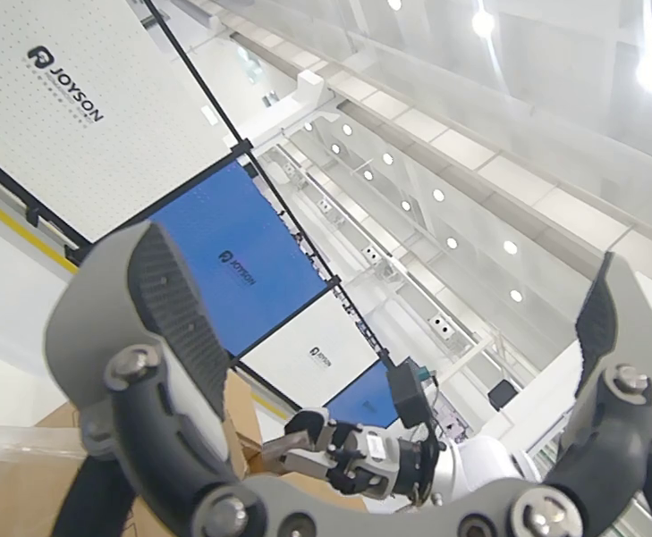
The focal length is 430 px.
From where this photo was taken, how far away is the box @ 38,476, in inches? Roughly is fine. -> 17 inches
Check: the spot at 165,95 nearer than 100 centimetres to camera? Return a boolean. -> false
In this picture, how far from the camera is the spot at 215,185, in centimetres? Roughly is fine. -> 269 centimetres
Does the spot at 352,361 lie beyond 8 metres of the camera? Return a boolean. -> false
